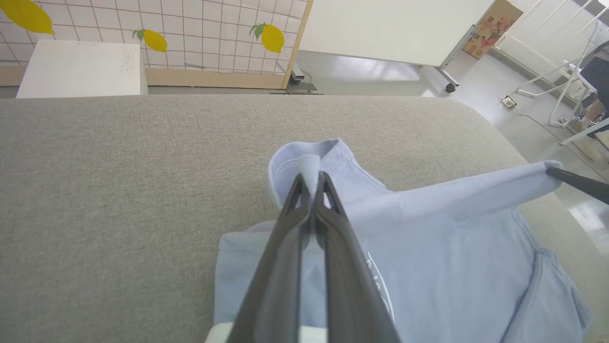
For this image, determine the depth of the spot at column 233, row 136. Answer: In camera coordinates, the spot at column 233, row 136 has a depth of 27 cm.
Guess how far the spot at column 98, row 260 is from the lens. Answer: The depth of the spot at column 98, row 260 is 16 cm.
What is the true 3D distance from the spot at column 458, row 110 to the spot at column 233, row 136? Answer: A string stretched from the spot at column 458, row 110 to the spot at column 233, row 136 would measure 54 cm.
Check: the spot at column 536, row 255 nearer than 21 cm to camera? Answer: No.
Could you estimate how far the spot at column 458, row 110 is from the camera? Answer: The spot at column 458, row 110 sits 55 cm from the camera.
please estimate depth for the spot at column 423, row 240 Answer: The camera is separated from the spot at column 423, row 240 by 26 cm.
